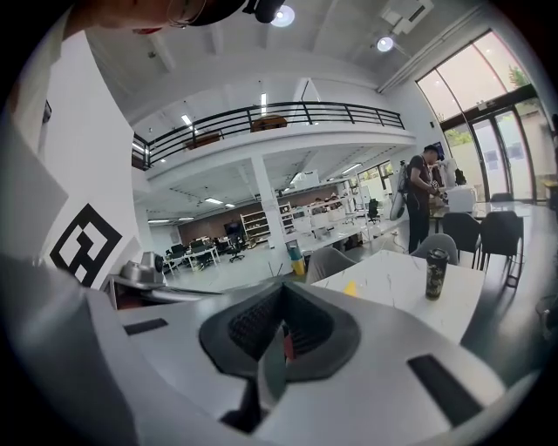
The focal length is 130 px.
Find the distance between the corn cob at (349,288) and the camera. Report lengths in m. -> 0.559 m
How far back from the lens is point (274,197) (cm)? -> 242.2 cm
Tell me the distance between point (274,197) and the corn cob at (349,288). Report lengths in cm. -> 206.5 cm
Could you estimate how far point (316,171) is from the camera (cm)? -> 257.6 cm
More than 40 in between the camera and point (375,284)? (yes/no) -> No
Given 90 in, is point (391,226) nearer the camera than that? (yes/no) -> No
